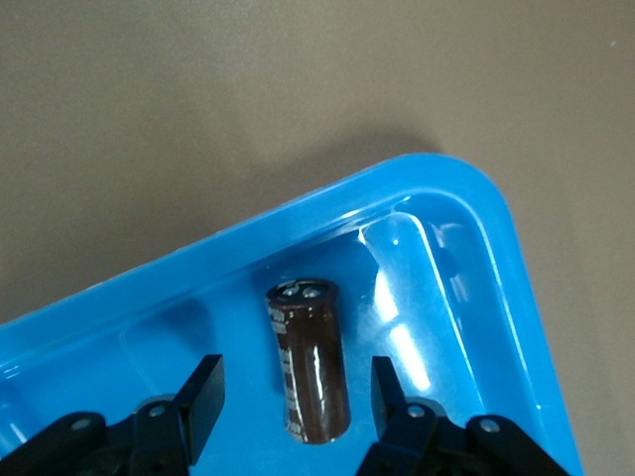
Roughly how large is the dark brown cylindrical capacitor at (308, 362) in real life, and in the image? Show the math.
Real size: about 6.6 cm
Endpoints: (300, 279), (316, 442)
Size in pixels = sqrt((316 - 300)^2 + (442 - 279)^2) = 164 px
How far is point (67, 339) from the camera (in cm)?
13.2
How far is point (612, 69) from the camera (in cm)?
16.2
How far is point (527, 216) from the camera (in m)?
0.173
